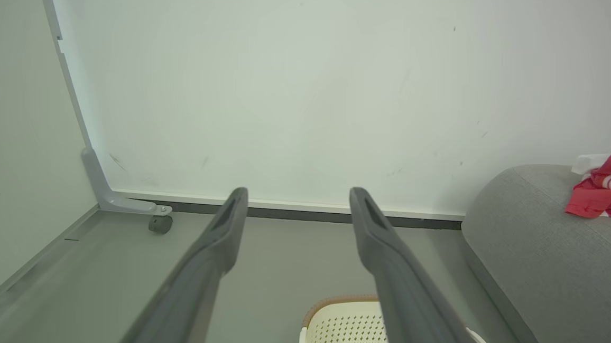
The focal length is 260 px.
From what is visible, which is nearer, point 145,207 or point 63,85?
point 63,85

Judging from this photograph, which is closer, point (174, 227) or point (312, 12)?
point (312, 12)

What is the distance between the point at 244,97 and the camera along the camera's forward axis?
0.652m

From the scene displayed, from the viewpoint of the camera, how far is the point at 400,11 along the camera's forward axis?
22.85 inches

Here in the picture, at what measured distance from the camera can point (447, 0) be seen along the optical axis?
22.52 inches

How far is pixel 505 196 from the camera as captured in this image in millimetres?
594

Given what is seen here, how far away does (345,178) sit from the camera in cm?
76.8

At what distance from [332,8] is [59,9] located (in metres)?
0.603

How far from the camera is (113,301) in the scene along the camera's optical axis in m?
0.526

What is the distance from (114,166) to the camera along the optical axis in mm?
719

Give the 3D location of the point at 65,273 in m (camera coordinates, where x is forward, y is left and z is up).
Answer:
(0.565, 0.585, -0.247)

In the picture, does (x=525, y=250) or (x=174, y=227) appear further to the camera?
(x=174, y=227)

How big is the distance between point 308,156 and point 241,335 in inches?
18.54

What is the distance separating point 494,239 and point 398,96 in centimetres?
41.4

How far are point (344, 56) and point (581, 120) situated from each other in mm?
702

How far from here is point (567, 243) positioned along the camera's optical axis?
1.466 ft

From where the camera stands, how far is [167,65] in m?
0.608

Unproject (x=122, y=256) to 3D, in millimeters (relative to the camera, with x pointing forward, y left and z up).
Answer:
(629, 477, -221)

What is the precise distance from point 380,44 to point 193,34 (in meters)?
0.429

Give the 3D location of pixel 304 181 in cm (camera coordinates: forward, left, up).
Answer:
(76.8, 0.1, -2.9)

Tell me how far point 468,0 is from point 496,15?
7.8 cm
